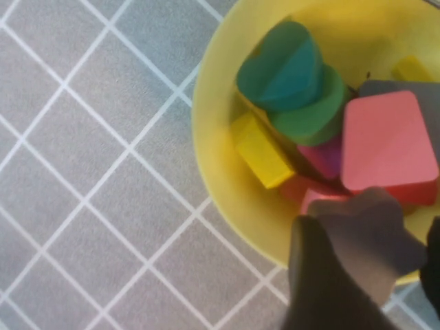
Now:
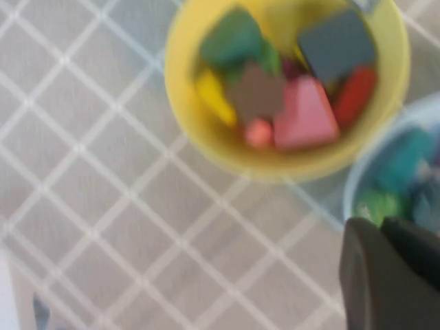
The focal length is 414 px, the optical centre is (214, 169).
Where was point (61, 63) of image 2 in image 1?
[60, 89]
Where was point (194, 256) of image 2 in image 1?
out of view
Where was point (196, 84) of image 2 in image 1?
[235, 135]
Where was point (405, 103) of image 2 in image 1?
out of view
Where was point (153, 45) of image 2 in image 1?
[177, 67]
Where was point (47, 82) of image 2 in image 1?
[43, 113]
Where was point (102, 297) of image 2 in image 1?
out of view
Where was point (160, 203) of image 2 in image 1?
[185, 277]
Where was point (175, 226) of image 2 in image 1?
[205, 310]
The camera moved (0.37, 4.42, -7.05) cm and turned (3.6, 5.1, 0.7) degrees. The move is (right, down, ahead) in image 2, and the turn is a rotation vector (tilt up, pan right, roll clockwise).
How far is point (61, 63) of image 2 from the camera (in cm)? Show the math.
Match in image 1: (60, 89)
Lens distortion: small
Corrected for the turn = (60, 89) rotated by (-3.6, -5.1, -0.7) degrees = (17, 115)
Parallax in y = 115 − 63 = 52 px
Pixels from centre = 115 − 169 = -54 px
Depth = (focal length × move down − pixels from centre × move ahead) ÷ parallax = (414 × 4.42 − (-54) × (-7.05)) ÷ 52 = (1829.88 − 380.7) ÷ 52 = 1449.18 ÷ 52 = 27.9 cm
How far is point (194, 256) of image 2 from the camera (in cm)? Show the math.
Match in image 1: out of view, so can't triangulate
Depth ≈ 26.5 cm
